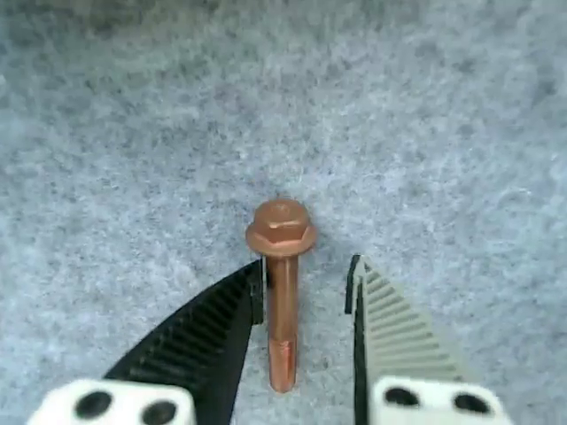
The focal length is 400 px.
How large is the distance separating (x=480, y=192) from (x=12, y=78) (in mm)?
127

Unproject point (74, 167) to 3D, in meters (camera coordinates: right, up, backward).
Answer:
(-0.056, 0.011, -0.112)

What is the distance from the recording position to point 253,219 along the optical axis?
0.11 metres

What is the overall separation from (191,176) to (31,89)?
4.5cm

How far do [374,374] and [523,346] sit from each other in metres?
0.09

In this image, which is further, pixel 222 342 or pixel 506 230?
pixel 506 230

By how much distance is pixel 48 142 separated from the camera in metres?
0.11

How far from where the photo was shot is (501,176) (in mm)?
111

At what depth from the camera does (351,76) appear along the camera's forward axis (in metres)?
0.10

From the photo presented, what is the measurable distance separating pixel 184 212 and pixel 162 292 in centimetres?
3.2

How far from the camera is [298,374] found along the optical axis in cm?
15.0

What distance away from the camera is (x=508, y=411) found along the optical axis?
0.514 feet

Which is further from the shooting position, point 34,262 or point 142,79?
point 34,262

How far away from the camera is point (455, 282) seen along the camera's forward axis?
0.422 feet

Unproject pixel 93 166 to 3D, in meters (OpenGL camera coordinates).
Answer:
(-0.051, 0.012, -0.112)

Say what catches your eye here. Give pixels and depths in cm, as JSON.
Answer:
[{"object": "copper bolt", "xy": [282, 293], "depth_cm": 11.7}]

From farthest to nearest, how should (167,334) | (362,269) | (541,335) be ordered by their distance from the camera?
1. (541,335)
2. (362,269)
3. (167,334)

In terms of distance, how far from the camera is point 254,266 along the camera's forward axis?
0.393 ft
